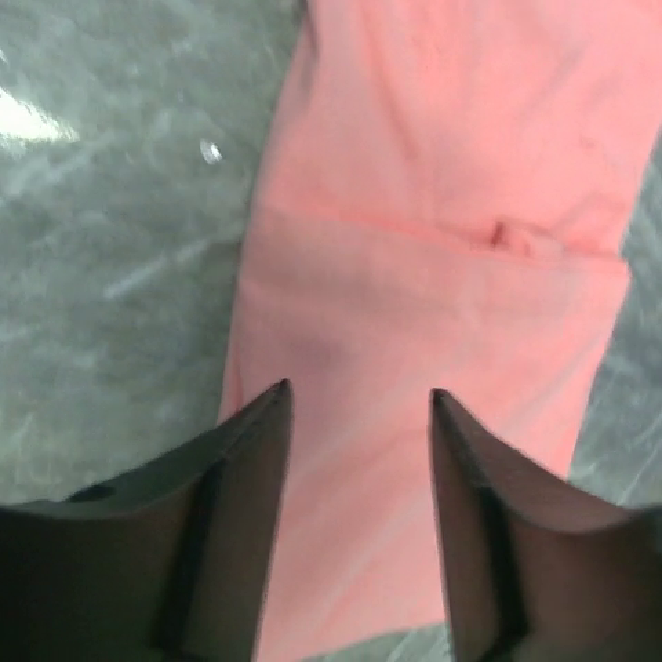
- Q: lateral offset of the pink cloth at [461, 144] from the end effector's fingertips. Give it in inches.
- 1.7 inches right
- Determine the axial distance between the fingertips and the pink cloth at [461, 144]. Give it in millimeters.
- 154 millimeters
